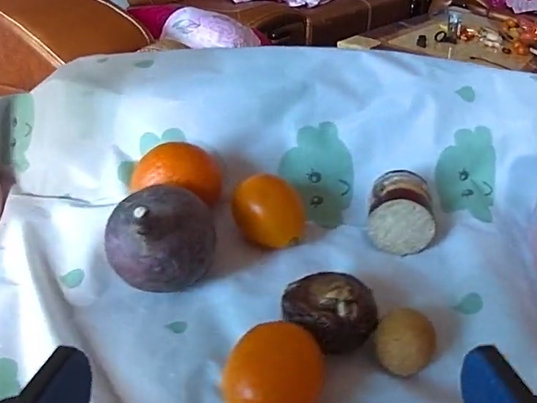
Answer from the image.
If y increases upward from the bottom of the image, is the y of the purple fruit @ column 160, row 238 minus the y of the dark brown fruit @ column 329, row 311 positive or negative?
positive
A tight bounding box around the purple fruit @ column 160, row 238 must grow to also include the dark brown fruit @ column 329, row 311. Which side edge has to be pushed outward, the left or right one?
right
Is pulling the purple fruit @ column 160, row 238 to the left in the photo a way to move it away from the dark brown fruit @ column 329, row 311?
yes
